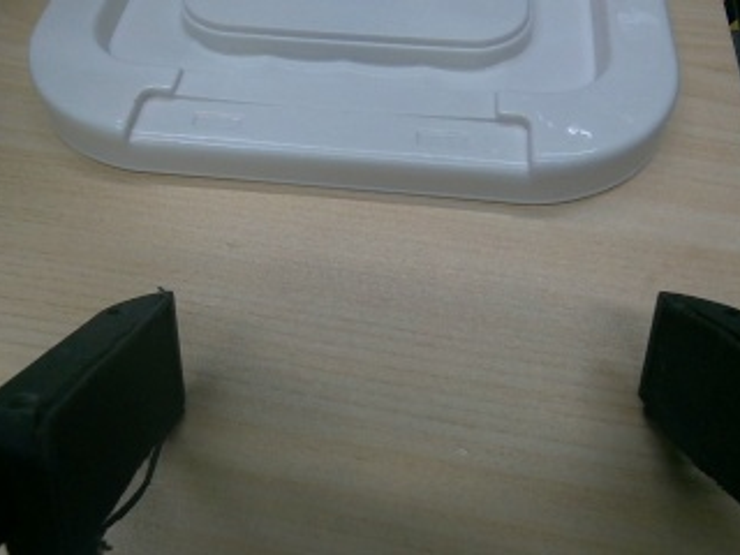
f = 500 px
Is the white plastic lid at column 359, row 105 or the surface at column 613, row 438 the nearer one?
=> the surface at column 613, row 438
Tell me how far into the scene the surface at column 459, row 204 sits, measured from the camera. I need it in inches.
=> 4.8 in
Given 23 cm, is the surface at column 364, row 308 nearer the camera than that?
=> yes
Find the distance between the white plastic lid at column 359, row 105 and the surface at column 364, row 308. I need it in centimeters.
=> 5.3 cm
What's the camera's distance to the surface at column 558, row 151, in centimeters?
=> 11.3 cm
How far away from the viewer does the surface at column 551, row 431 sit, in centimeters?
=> 9.7 cm
